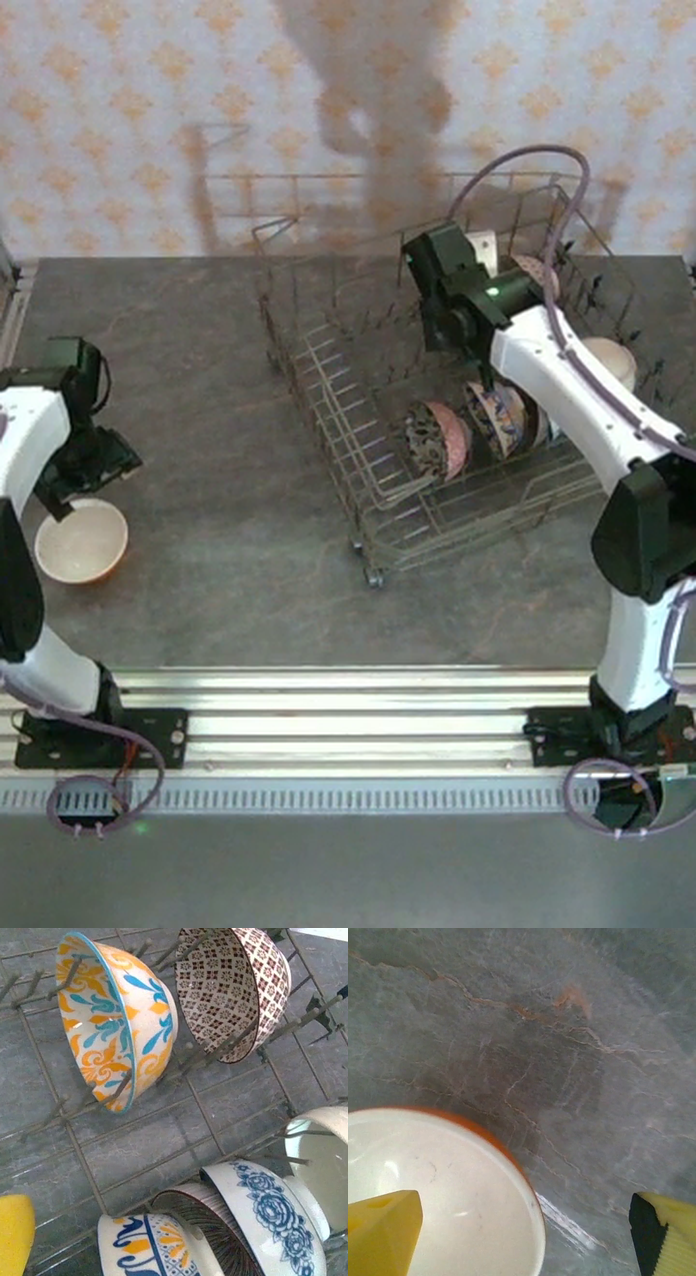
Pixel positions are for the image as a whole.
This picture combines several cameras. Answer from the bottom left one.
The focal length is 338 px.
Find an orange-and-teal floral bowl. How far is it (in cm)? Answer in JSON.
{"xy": [116, 1020], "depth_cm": 27.8}
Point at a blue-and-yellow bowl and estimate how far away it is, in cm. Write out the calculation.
Position in the image: (146, 1256)
Edge pixels: (99, 1253), (213, 1253)
Size in the image = 213 - 99 = 114 px
Actual size ≈ 6.4 cm
Depth = focal length · actual size / size in the image = 338 · 6.4 / 114 = 19.0 cm
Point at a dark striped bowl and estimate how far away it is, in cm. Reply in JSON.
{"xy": [201, 1222], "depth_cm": 21.6}
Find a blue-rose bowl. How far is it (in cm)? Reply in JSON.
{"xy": [270, 1222], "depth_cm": 18.9}
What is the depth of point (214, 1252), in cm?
21.0
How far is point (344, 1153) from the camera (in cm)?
29.4
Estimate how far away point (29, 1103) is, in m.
0.288
